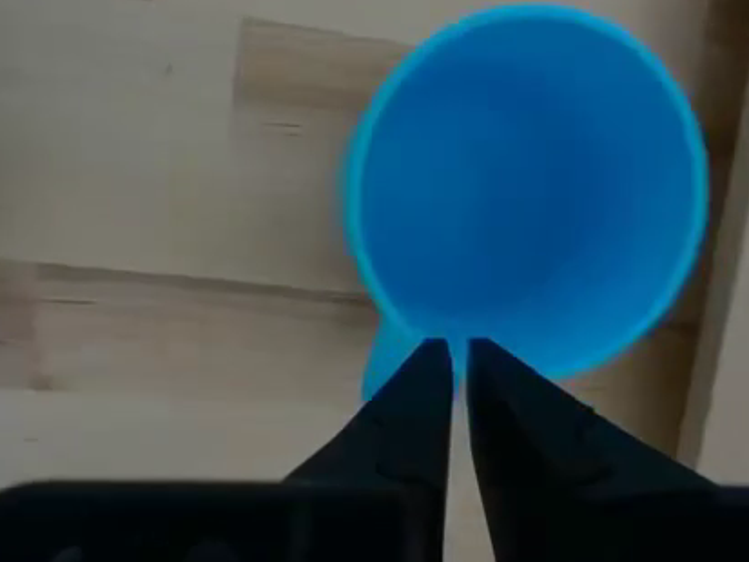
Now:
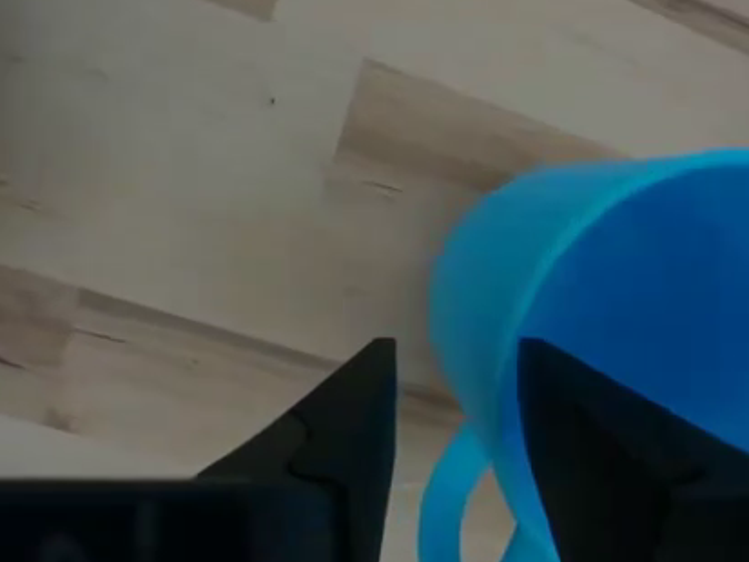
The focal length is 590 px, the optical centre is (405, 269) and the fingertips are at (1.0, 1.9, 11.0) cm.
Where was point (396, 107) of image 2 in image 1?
[279, 55]
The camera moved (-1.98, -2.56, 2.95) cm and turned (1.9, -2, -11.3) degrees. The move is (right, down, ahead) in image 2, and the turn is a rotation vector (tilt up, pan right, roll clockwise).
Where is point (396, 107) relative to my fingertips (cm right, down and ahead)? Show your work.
In image 1: (279, 55)
Lens distortion: small
Without the rotation = (279, 55) rotated by (-1.9, 2, 11.3) degrees = (343, 60)
Shift in x = 343 - 396 = -53 px
Pixels from centre = 343 - 405 = -62 px
Depth = (focal length * move right - pixels from centre * move ahead) / shift = (590 * (-1.98) - (-62) * 2.95) / (-53) = (-1168.2 - (-182.9)) / (-53) = -985.3 / (-53) = 18.6 cm
Right of the camera = (x - centre x) * depth / focal length = (396 - 405) * 18.6 / 590 = -0.3 cm
Down from the camera = (y - centre y) * depth / focal length = (107 - 269) * 18.6 / 590 = -5.1 cm
From the fingertips = (right, down, depth) - fingertips = (-0.3, -5.1, 18.6) - (1.0, 1.9, 11.0) = (-1.3, -7.0, 7.6) cm
Between the fingers? no
